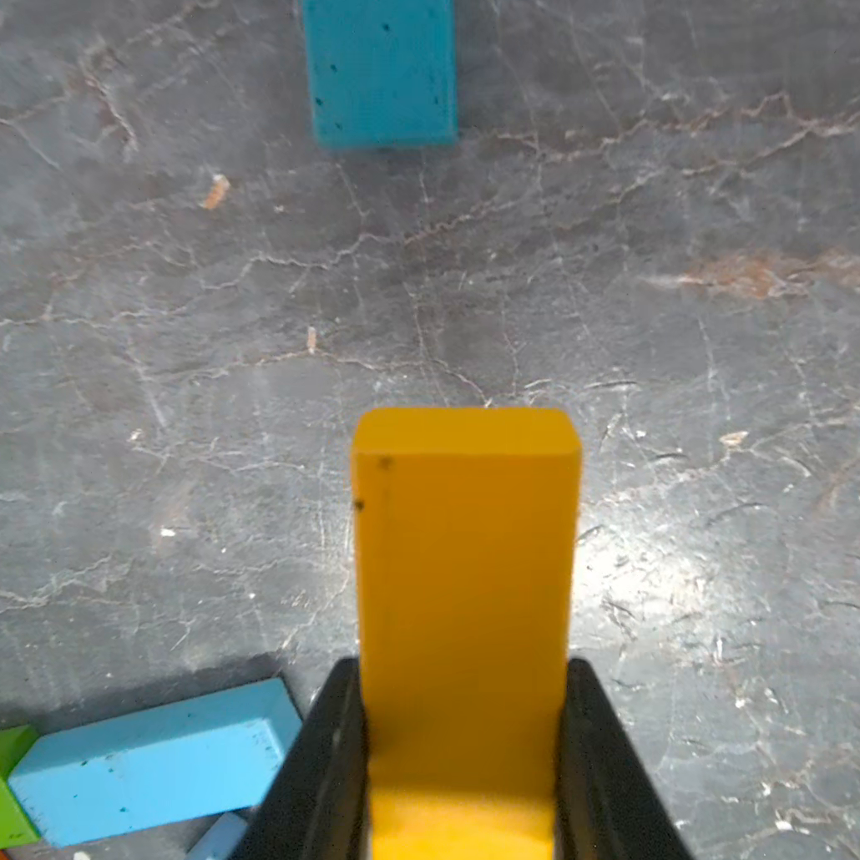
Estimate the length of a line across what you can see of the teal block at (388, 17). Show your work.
Actual size ≈ 3.0 cm
Endpoints: (301, 21), (453, 15)
Apparent size = √((453 - 301)² + (21 - 15)²) = 152 px
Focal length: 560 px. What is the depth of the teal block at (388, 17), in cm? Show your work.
Distance = focal length × actual size / apparent size = 560 × 3.0 / 152 = 11.1 cm
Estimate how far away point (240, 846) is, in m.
0.06
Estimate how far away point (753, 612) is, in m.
0.16
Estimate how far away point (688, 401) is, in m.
0.14
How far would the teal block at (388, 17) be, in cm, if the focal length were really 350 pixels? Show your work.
Distance = focal length × actual size / apparent size = 350 × 3.0 / 152 = 6.9 cm
